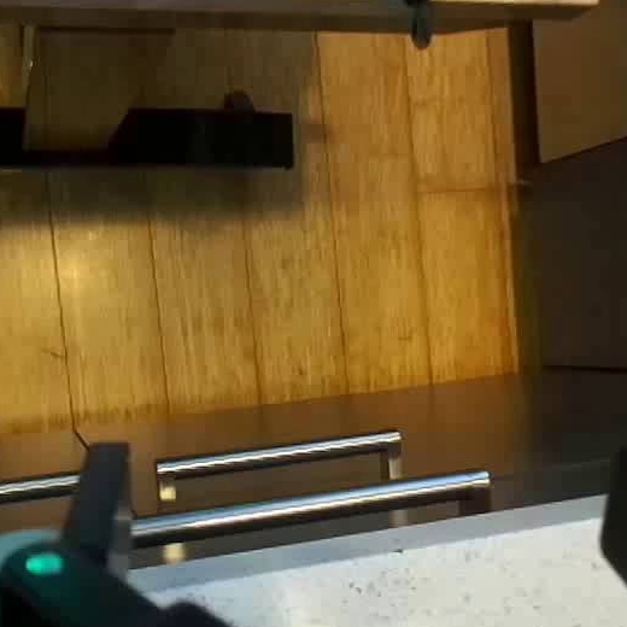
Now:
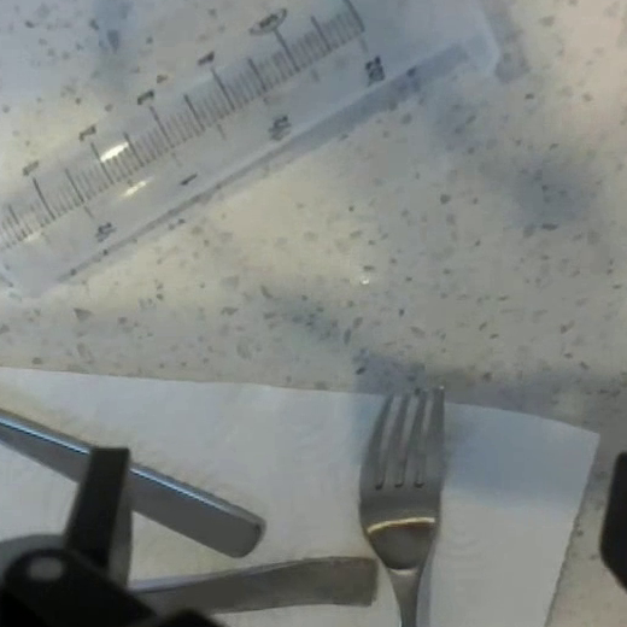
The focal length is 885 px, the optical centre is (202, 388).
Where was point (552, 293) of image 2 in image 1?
out of view
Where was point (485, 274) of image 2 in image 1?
out of view
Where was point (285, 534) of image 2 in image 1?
out of view
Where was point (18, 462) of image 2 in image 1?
out of view
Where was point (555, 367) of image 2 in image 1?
out of view
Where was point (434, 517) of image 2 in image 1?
out of view
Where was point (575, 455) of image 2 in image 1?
out of view
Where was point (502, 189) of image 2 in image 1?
out of view
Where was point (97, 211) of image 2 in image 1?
out of view
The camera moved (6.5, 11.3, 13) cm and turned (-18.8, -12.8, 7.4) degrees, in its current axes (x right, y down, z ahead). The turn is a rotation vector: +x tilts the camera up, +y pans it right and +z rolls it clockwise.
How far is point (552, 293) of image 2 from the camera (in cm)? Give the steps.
In image 1: out of view, so can't triangulate
Estimated depth ≈ 26.1 cm
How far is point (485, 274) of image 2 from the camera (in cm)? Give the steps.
In image 1: out of view, so can't triangulate
Estimated depth ≈ 25.8 cm
